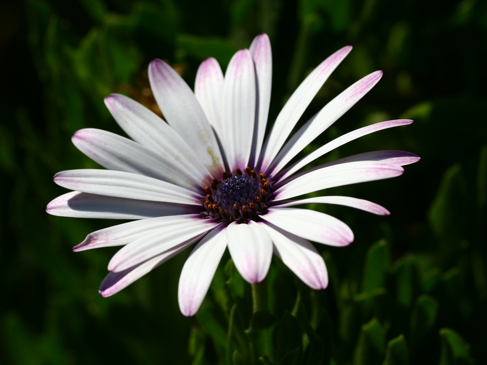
1. Give an estimate of the overall length of the pink-tipped petal located at [113, 207]. Report lengths in centimeters. Tell me briefly.
close to 2.6 cm
2. The dark blue center florets located at [238, 196] width? Report lengths in centimeters. Tell me briefly.
Close to 1.3 cm.
3. In this picture, how far from the camera is the green stem located at [259, 295]? Report lengths in centimeters. Tell me briefly.
Roughly 12.4 cm.
